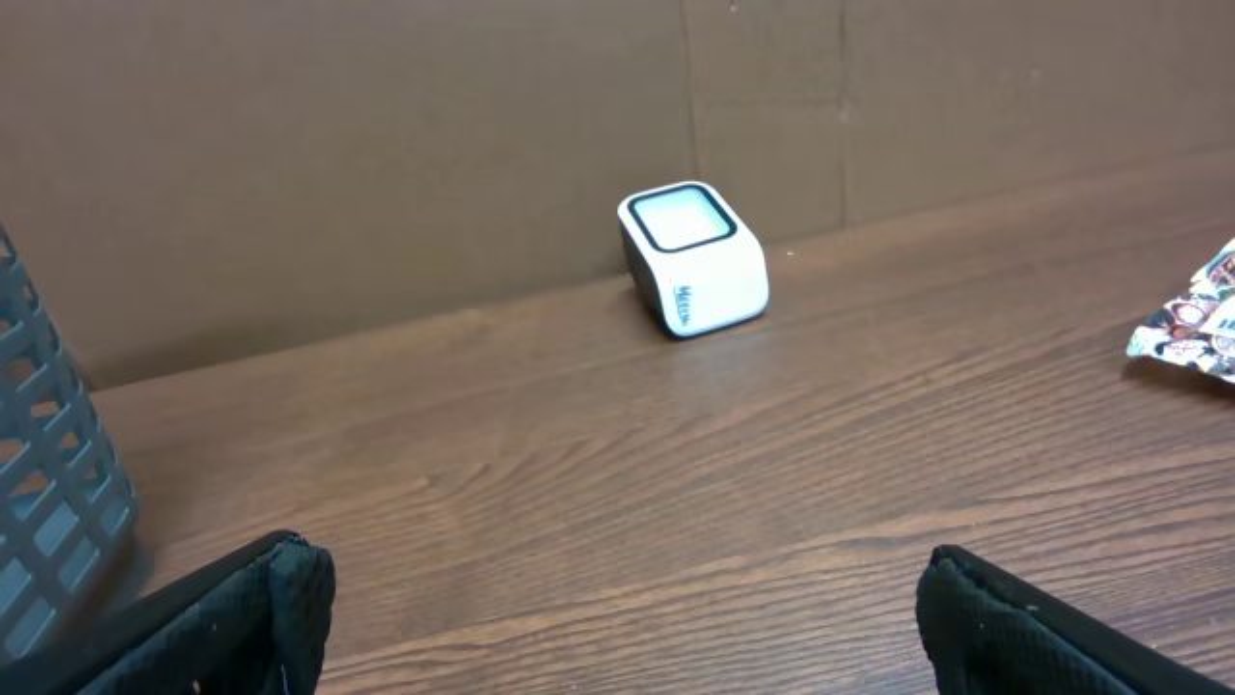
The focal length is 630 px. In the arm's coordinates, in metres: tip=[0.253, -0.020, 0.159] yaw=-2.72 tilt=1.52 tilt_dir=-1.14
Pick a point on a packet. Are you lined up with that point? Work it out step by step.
Packet: at (1185, 336)
Where the gripper would land if it went straight down: below the image
Gap right in the image ≈ 0.300 m
Gap up in the image ≈ 0.241 m
Image right, in the arm's axes = (cos(yaw), sin(yaw)) = (cos(-2.72), sin(-2.72)) = (-0.912, -0.409)
Image up, in the arm's axes = (-sin(yaw), cos(yaw)) = (0.409, -0.912)
Move = gap right * image right + gap up * image up = 0.300 * (-0.912, -0.409) + 0.241 * (0.409, -0.912) = (-0.175, -0.342) m
New position = tip + move = (0.253, -0.020) + (-0.175, -0.342) = (0.078, -0.362) m
Distance to move = sqrt((-0.175)^2 + (-0.342)^2) = 0.384 m
Lined up (within 0.02 m)? 0.384 >= 0.02, so no
